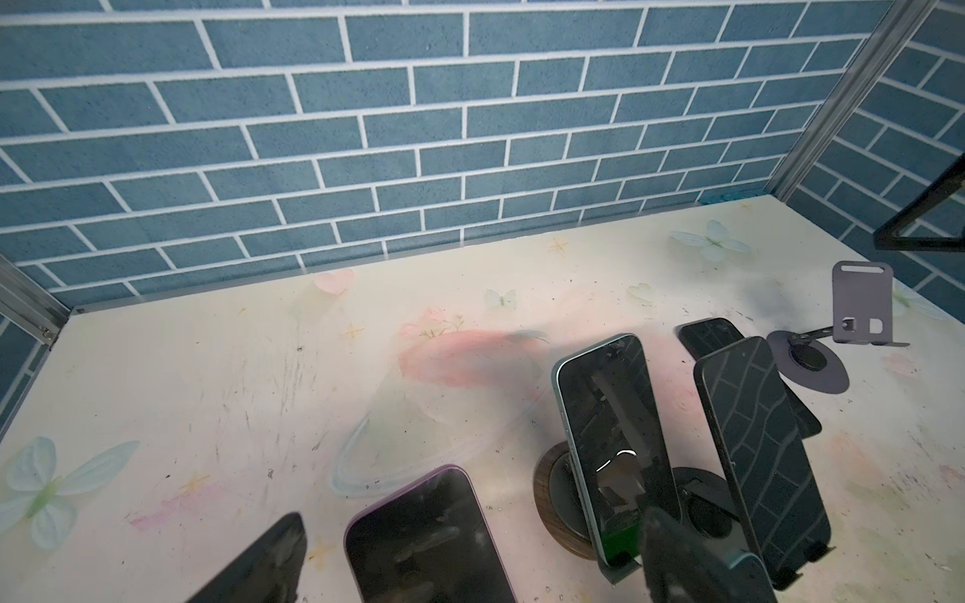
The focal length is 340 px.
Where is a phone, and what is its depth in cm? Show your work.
Location: (420, 549)
Endpoints: (356, 581), (488, 531)
Size in pixels = sqrt((488 - 356)**2 + (581 - 531)**2) = 141 px
True size ~ 7.1 cm
Distance = focal length * true size / size in pixels = 340 * 7.1 / 141 = 17.1 cm
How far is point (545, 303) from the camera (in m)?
0.455
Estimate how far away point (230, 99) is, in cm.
35.1
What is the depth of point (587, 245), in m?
0.532
